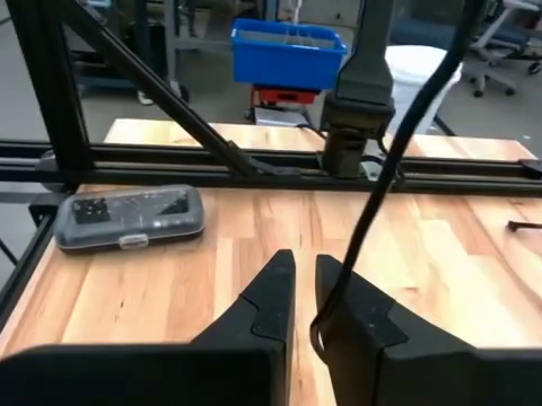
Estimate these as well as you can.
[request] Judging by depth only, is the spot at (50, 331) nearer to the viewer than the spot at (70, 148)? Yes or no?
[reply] Yes.
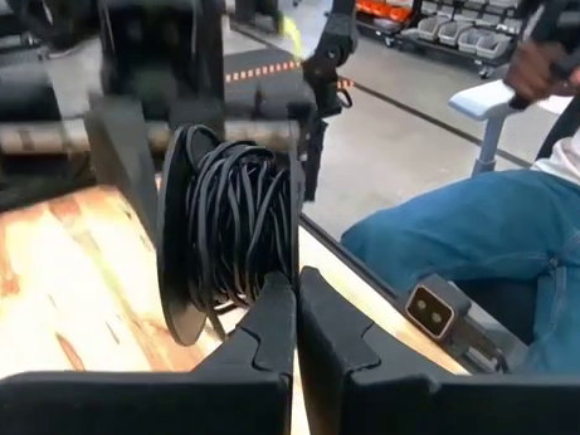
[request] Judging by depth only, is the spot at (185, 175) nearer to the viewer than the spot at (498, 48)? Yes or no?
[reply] Yes.
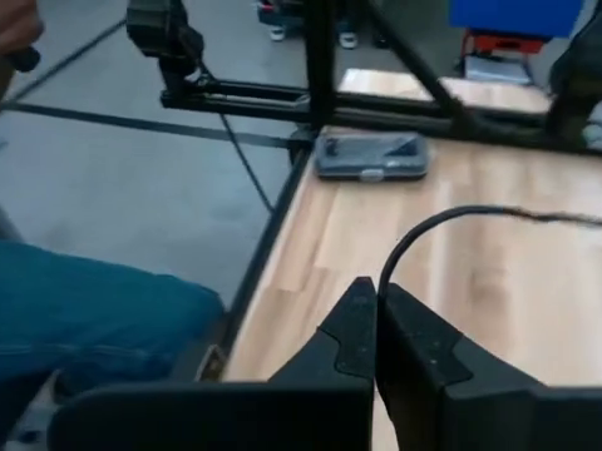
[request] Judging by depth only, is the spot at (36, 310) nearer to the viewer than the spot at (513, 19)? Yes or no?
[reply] Yes.
